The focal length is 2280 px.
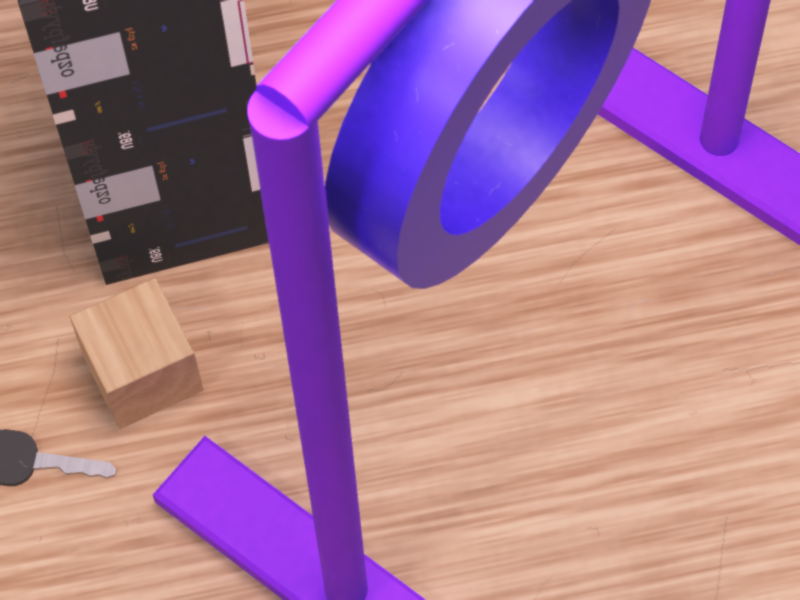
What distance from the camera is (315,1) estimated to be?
948 mm

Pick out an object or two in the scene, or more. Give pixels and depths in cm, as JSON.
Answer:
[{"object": "cube", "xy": [137, 353], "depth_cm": 84.0}]

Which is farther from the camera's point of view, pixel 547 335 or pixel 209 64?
pixel 547 335

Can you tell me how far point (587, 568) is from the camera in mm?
837

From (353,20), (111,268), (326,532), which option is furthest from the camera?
(111,268)

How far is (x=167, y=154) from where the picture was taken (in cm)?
81.7

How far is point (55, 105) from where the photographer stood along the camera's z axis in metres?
0.769

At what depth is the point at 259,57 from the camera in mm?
936

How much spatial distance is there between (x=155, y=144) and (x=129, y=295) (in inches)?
2.72

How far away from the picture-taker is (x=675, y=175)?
2.979ft

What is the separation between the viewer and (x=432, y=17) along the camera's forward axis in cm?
54.5

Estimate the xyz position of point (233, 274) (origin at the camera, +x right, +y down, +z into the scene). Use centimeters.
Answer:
(-6.5, -1.0, 89.3)

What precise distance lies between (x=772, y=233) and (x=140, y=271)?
0.248 m

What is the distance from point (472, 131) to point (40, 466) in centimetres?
29.3

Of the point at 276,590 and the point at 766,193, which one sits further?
the point at 766,193

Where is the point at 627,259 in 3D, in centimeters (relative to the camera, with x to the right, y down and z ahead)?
(8.9, -1.6, 89.2)

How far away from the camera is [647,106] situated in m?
0.908

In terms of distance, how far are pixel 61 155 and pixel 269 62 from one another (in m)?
0.093
